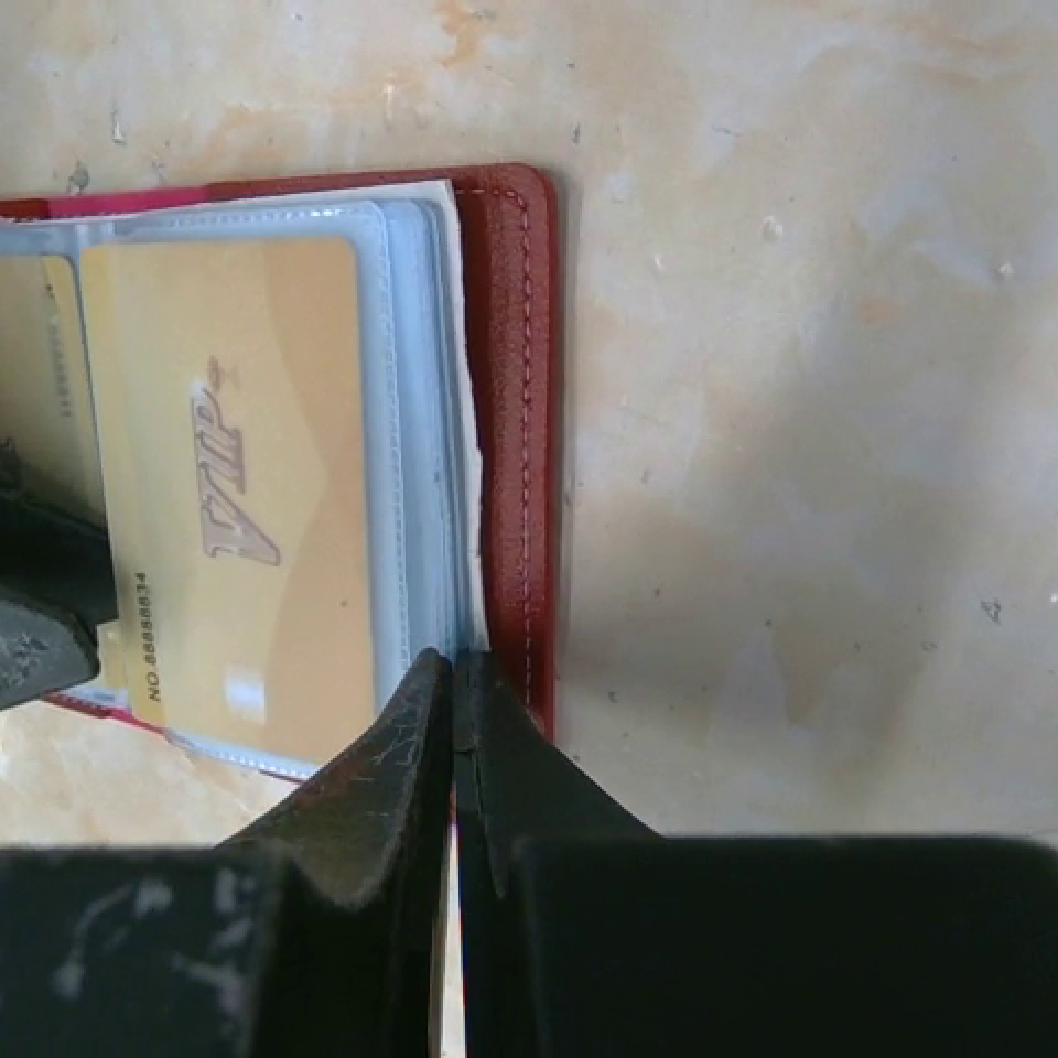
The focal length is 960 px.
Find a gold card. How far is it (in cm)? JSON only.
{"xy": [221, 318], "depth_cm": 14.8}
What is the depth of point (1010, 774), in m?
0.121
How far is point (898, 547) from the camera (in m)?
0.122
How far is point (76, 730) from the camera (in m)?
0.212
